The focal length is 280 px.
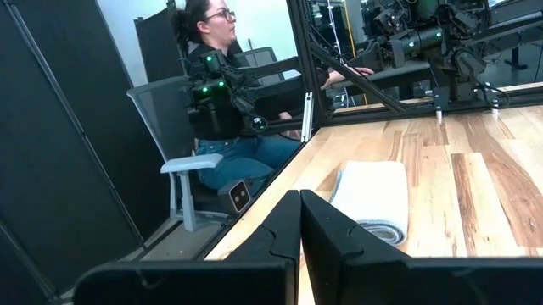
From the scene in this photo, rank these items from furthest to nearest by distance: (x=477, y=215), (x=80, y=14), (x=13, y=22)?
(x=80, y=14)
(x=13, y=22)
(x=477, y=215)

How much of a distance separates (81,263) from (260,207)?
1481 mm

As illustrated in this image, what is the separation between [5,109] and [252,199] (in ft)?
4.890

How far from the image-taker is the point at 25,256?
125.8 cm

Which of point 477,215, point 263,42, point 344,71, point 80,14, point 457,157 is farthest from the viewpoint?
point 263,42

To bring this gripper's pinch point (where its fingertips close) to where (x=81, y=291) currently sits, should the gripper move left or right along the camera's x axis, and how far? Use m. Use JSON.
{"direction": "left", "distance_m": 0.036}

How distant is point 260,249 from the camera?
62 mm

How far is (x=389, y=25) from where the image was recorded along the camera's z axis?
0.582 metres

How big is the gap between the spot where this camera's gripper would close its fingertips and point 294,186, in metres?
0.396

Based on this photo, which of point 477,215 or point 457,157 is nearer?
point 477,215

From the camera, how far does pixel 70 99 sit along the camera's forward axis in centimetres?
151.2

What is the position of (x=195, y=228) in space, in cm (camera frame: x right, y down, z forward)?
(-26.7, 25.4, 93.7)

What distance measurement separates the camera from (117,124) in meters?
1.704

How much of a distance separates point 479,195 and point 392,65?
0.331 metres

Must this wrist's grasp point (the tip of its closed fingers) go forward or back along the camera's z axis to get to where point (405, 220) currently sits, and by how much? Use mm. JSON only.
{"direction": "forward", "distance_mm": 207}

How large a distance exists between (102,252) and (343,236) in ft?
6.046

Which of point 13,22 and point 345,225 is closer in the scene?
point 345,225

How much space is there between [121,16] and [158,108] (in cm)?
218.2

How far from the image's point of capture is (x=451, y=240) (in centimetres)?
29.5

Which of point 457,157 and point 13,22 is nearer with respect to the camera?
point 457,157

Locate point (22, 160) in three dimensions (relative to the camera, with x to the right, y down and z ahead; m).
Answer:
(-1.204, 0.033, 1.308)

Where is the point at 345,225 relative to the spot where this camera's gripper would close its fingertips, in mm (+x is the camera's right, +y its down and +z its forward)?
(8, 1, -36)

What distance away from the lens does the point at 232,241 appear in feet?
1.286

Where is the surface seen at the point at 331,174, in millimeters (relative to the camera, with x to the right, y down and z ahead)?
(105, 39, 509)

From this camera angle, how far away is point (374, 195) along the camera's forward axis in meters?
0.365

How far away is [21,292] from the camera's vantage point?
4.069ft

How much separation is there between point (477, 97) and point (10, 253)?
1.837 meters
